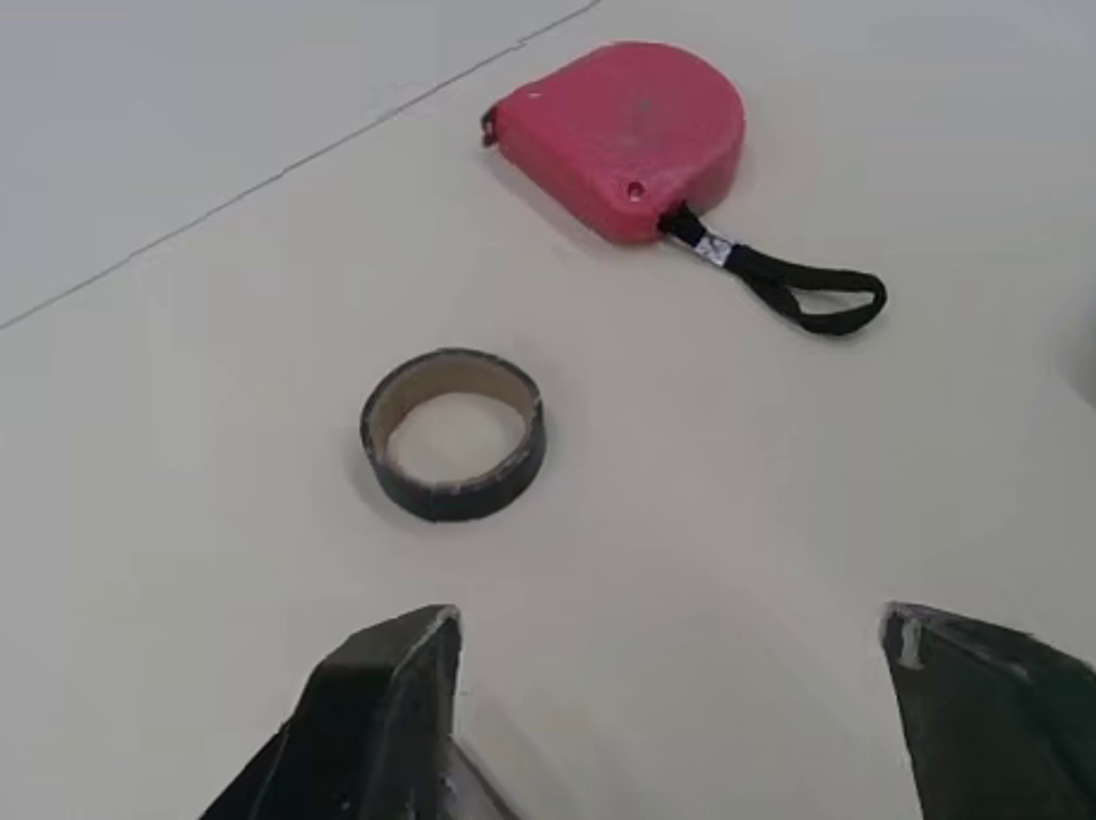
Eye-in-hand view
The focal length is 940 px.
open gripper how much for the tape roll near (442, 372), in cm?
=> 4.3
